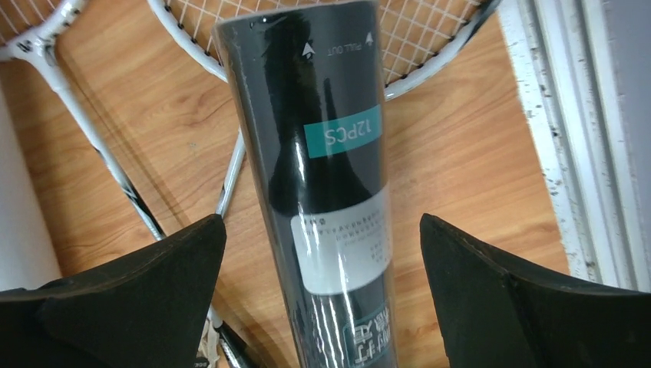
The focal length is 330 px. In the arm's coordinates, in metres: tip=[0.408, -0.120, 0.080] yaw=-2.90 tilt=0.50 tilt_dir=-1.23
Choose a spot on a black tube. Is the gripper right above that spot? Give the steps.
Black tube: at (299, 53)
Spot straight below the gripper: (309, 221)
Gap right in the picture ≈ 0.000 m
Gap up in the picture ≈ 0.071 m
Picture right, in the arm's axes = (cos(yaw), sin(yaw)) = (cos(-2.90), sin(-2.90)) = (-0.971, -0.239)
Picture up, in the arm's axes = (-sin(yaw), cos(yaw)) = (0.239, -0.971)
Move = gap right × picture right + gap up × picture up = 0.000 × (-0.971, -0.239) + 0.071 × (0.239, -0.971) = (0.017, -0.069) m
Goal = tip + move = (0.408, -0.120) + (0.017, -0.069) = (0.425, -0.189) m
Distance to move = √(0.017² + (-0.069)²) = 0.071 m
Lined up (within 0.02 m)? 0.071 ≥ 0.02, so no
